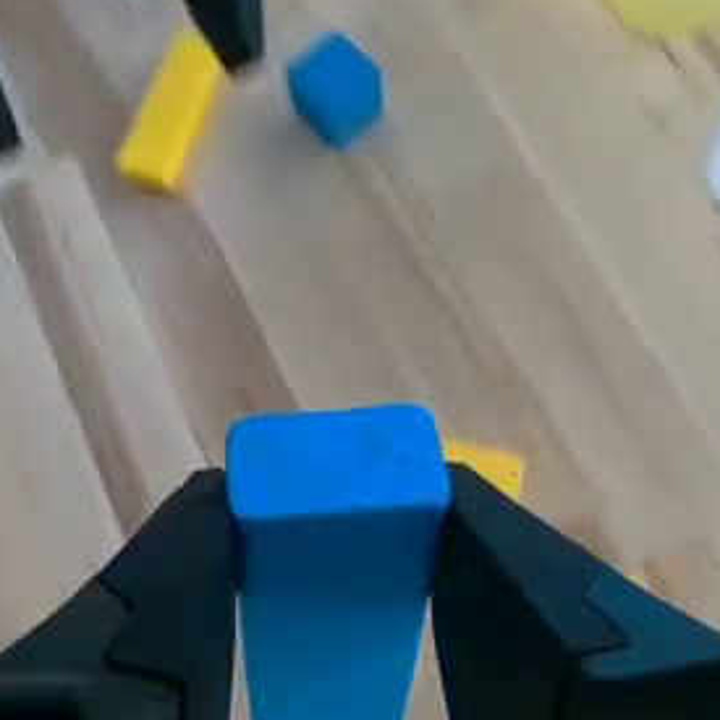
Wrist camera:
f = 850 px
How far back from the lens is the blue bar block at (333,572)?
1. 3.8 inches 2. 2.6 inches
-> 1
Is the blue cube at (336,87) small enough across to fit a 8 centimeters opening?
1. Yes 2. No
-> 1
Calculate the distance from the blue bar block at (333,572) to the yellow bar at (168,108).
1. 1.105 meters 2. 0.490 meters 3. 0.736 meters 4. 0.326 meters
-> 4
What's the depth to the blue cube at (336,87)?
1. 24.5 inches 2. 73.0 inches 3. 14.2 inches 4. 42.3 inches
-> 3
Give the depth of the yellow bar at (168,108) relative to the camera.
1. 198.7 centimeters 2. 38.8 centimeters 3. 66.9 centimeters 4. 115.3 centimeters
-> 2
